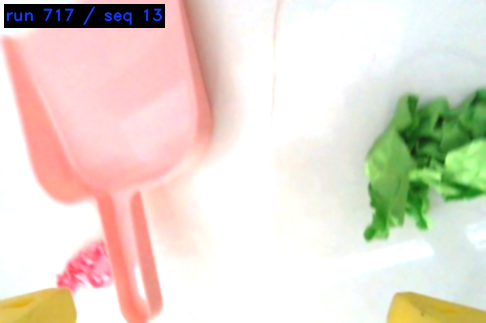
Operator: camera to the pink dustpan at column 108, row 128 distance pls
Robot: 21.3 centimetres
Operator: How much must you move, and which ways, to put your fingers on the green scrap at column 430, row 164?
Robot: 7.9 centimetres right; 2.6 centimetres up; 4.8 centimetres forward
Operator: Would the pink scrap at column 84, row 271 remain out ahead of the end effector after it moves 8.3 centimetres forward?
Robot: yep
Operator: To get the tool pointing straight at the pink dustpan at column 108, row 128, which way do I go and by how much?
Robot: 8.3 centimetres left; 1.5 centimetres up
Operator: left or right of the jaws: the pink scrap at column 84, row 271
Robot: left
